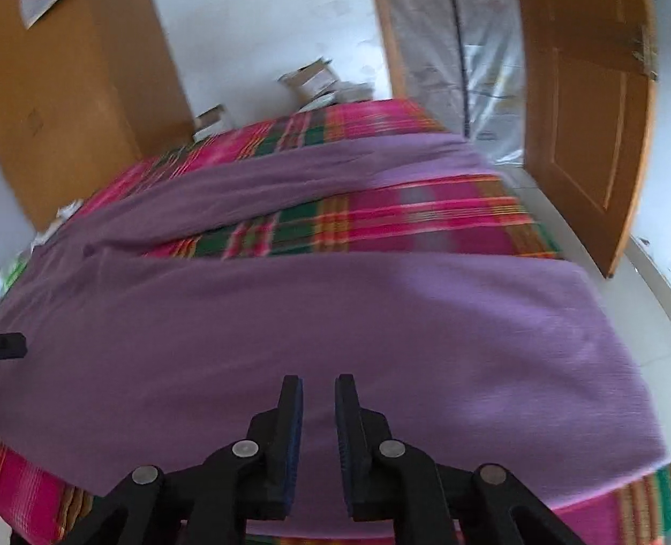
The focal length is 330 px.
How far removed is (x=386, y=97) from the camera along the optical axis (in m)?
1.38

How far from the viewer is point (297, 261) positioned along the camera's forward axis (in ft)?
0.68

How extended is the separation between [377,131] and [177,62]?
141.0cm

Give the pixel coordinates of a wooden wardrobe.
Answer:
[55,83]

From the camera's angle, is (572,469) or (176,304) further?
(176,304)

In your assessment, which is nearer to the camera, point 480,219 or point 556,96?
point 480,219

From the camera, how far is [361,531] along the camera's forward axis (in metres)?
0.09

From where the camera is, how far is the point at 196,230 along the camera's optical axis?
288mm

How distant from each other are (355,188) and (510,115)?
1942mm

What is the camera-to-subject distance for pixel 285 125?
1.793 feet

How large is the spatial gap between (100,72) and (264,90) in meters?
0.78

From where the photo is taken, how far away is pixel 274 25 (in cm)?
115.2

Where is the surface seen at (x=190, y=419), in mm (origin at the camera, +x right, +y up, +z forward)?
(-69, -70, 135)

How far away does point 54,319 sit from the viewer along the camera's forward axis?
224mm

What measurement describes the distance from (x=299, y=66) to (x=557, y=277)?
4.908ft

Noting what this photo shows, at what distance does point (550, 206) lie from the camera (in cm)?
145.2

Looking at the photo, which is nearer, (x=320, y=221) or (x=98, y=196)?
(x=320, y=221)

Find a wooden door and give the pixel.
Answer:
(586,83)

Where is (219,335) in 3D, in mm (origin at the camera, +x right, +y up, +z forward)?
(-65, -35, 175)
